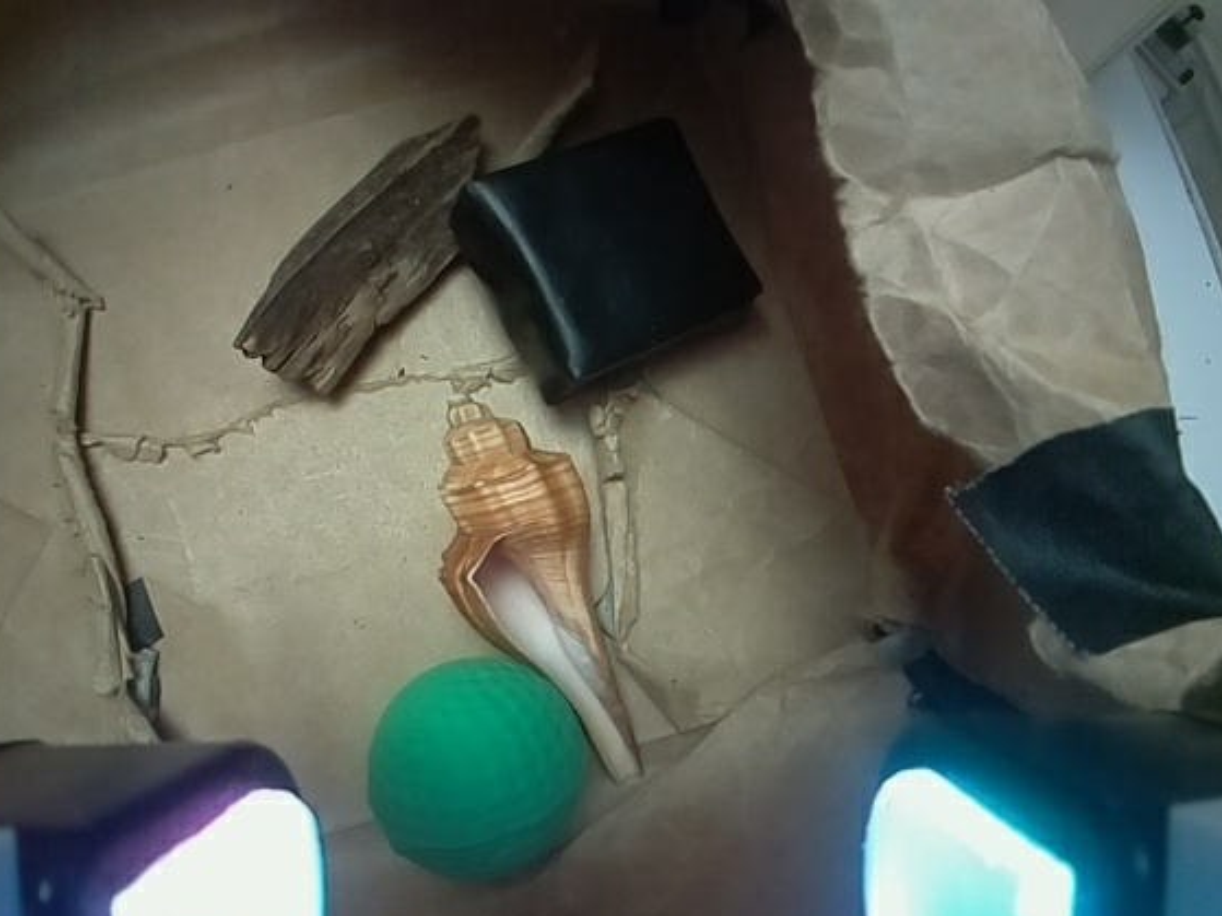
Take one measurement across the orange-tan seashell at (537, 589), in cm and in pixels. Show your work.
True span: about 2.6 cm
Edge pixels: (457, 606), (590, 579)
Apparent span = sqrt((590 - 457)^2 + (606 - 579)^2) = 136 px
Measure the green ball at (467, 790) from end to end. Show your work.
True span: about 3.8 cm
Edge pixels: (437, 870), (516, 664)
Apparent span = sqrt((516 - 437)^2 + (870 - 664)^2) = 221 px
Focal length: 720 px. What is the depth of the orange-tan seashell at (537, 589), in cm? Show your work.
Depth = focal length * true span / apparent span = 720 * 2.6 / 136 = 13.8 cm
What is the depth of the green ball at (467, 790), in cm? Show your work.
Depth = focal length * true span / apparent span = 720 * 3.8 / 221 = 12.4 cm
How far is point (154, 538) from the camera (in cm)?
15.0
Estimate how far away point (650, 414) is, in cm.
15.8
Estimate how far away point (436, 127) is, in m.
0.155
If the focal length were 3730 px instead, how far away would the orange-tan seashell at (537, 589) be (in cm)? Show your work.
Depth = focal length * true span / apparent span = 3730 * 2.6 / 136 = 71.3 cm
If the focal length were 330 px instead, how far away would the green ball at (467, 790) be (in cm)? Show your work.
Depth = focal length * true span / apparent span = 330 * 3.8 / 221 = 5.7 cm
